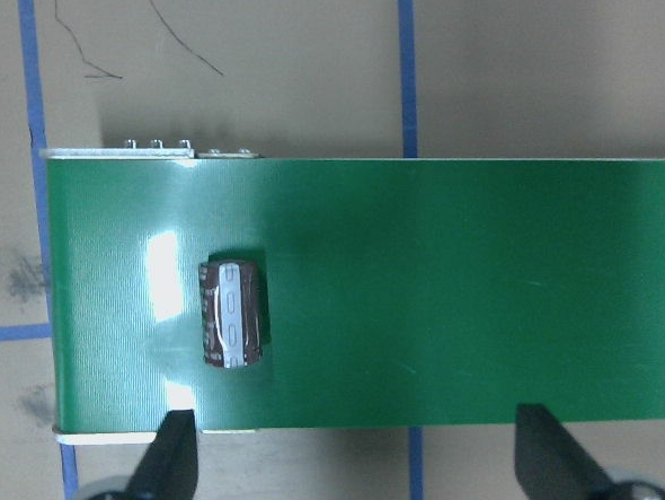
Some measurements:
Query: What would it take, sideways and vertically, for the arm to point at the capacitor?
(A) left by 0.056 metres, up by 0.019 metres
(B) right by 0.056 metres, up by 0.019 metres
Result: (A) left by 0.056 metres, up by 0.019 metres
